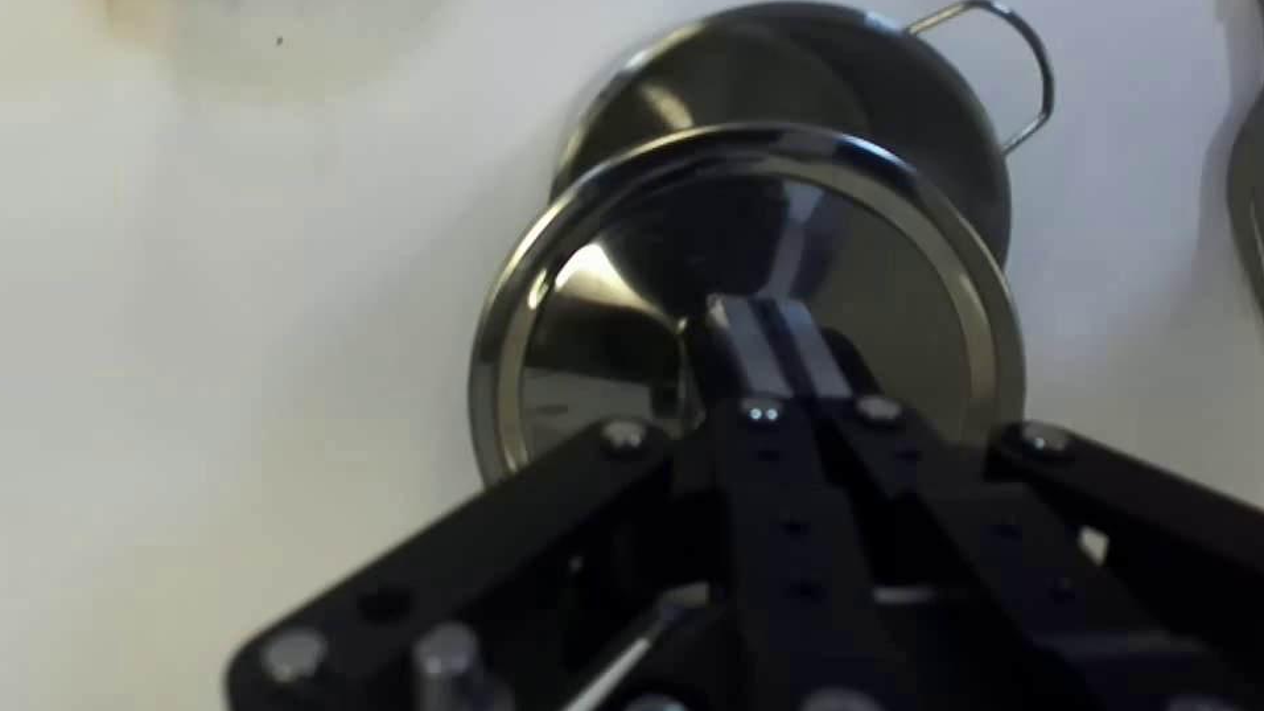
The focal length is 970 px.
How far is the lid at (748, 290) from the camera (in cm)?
18.6
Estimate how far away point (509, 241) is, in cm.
26.7
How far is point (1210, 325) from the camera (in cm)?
27.6
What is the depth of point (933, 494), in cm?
10.4
